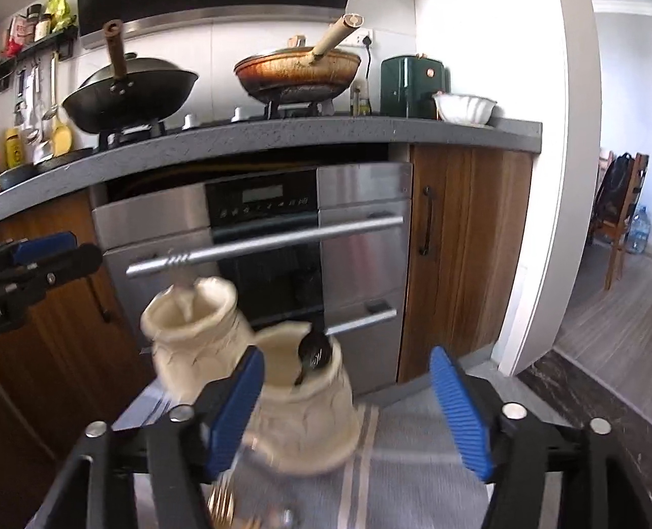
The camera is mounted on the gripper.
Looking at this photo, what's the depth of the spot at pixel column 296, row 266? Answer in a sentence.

I'd estimate 58.0 cm.

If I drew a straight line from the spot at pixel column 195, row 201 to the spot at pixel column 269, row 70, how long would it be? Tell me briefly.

approx 35.8 cm

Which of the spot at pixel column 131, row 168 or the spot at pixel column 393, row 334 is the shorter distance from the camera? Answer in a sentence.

It looks like the spot at pixel column 131, row 168 is nearer.

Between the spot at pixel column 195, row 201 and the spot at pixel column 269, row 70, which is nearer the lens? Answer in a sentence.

The nearer one is the spot at pixel column 195, row 201.

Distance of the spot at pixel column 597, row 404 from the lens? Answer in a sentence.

I'd estimate 69.5 cm.

